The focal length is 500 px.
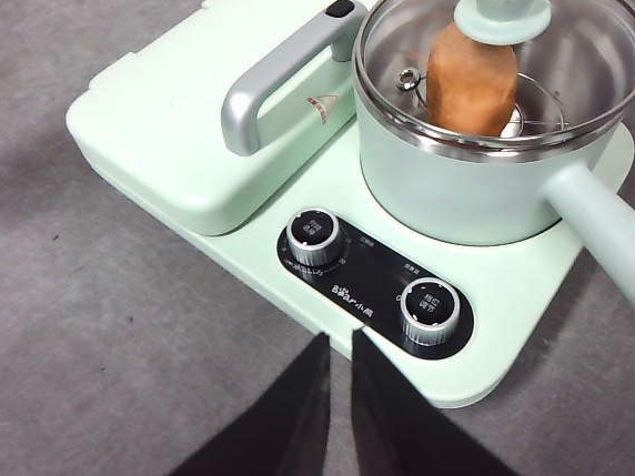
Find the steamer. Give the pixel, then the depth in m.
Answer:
(464, 185), 0.268 m

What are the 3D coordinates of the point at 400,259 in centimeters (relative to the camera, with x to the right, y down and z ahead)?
(5.2, 1.3, 31.2)

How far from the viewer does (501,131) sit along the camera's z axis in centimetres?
29.8

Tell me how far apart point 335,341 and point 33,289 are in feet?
0.83

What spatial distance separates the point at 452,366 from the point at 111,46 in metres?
0.50

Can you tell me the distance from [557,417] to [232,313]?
22.5 cm

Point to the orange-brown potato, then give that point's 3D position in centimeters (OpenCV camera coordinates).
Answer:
(471, 73), at (8.7, -9.3, 28.0)

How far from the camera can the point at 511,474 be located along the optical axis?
0.221ft

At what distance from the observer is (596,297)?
344mm

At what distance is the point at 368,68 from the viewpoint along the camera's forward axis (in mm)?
293

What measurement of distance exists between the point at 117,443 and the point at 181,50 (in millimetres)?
289

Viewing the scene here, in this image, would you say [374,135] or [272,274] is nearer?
[374,135]

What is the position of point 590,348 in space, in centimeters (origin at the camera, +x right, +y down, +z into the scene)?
(17.9, 7.3, 32.5)

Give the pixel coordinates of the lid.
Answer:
[596, 42]

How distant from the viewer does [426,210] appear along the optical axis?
300mm

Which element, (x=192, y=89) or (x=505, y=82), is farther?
(x=192, y=89)

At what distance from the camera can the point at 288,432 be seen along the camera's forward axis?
79 millimetres

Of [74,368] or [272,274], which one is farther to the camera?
[74,368]

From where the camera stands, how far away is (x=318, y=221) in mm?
312

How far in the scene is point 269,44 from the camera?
15.41 inches
